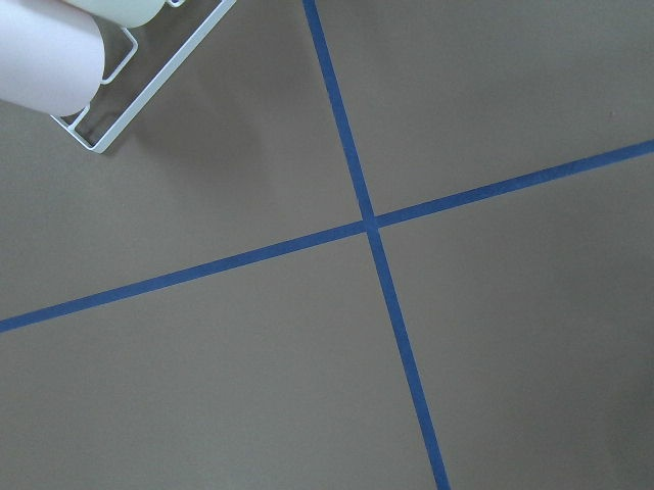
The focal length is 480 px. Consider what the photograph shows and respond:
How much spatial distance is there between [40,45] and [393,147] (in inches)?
9.81

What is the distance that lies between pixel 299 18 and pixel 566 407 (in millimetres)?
378

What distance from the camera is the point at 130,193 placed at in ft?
1.314

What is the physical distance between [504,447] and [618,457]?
0.088 meters

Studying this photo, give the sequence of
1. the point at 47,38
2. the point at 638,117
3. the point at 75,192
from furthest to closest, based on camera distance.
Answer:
1. the point at 75,192
2. the point at 638,117
3. the point at 47,38

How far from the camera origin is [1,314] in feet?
1.342

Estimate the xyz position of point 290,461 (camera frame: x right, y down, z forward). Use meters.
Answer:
(-0.030, 0.175, 0.388)

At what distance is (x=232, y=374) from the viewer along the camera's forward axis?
15.44 inches

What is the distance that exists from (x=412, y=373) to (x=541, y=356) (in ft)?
0.332

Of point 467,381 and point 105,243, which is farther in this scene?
point 105,243

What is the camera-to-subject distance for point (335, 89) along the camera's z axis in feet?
1.272

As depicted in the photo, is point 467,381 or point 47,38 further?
point 467,381

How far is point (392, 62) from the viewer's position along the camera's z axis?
38.5cm

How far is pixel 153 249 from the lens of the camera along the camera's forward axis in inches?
15.70

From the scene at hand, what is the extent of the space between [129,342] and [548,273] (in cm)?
34.6

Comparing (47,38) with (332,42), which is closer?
(47,38)

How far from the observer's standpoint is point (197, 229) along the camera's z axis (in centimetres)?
39.6

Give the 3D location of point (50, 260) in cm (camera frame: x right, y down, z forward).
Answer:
(-23.7, 1.1, 40.6)

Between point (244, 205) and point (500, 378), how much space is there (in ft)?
0.812

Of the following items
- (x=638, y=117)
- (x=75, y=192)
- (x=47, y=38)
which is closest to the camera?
(x=47, y=38)

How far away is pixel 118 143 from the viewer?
0.402m

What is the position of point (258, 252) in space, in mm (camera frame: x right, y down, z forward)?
(-57, 4, 392)

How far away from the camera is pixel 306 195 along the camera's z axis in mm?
389
